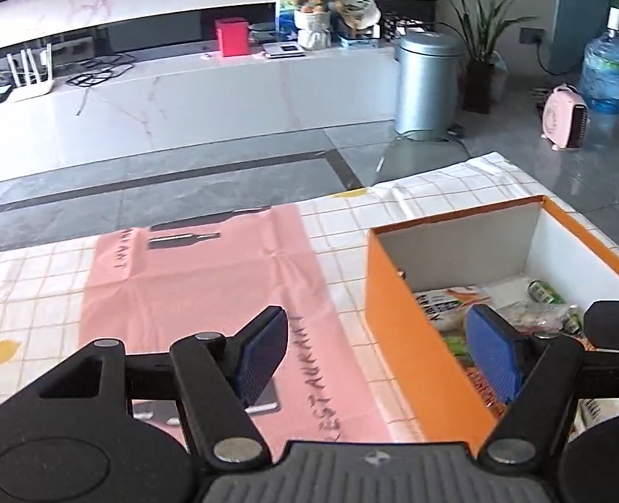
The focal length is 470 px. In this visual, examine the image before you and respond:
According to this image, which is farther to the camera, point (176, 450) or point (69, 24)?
point (69, 24)

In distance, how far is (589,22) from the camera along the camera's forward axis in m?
2.01

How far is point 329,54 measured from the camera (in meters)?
1.70

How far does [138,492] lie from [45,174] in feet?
6.25

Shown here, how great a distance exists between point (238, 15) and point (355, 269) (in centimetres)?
161.6

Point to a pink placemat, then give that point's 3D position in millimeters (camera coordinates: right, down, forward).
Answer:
(207, 287), at (-116, 41, 517)

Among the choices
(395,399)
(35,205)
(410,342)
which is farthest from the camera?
(35,205)

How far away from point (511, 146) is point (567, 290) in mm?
1424

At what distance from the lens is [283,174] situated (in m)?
1.56

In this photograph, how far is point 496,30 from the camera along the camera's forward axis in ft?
5.69

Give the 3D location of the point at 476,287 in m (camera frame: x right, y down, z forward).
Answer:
(0.183, 0.043, 0.491)

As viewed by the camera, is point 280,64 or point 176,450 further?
point 280,64

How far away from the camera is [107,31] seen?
5.365ft

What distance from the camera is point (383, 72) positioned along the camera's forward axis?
5.751ft

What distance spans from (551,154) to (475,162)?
113.7 centimetres

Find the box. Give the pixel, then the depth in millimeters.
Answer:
[413, 330], 339 millimeters

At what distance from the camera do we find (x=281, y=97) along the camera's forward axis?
1.72 metres

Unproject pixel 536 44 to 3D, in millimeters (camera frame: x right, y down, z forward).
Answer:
(1190, -1098, 2077)

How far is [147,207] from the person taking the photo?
4.674 ft
